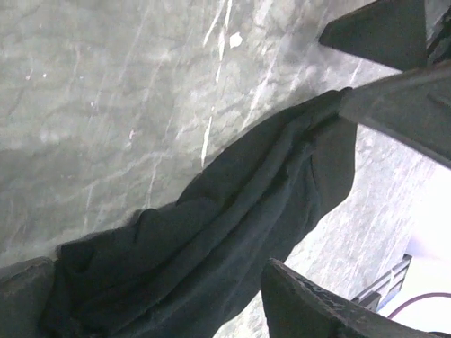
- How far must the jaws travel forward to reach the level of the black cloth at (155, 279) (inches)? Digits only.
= 0.3
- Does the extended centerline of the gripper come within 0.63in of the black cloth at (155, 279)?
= No.
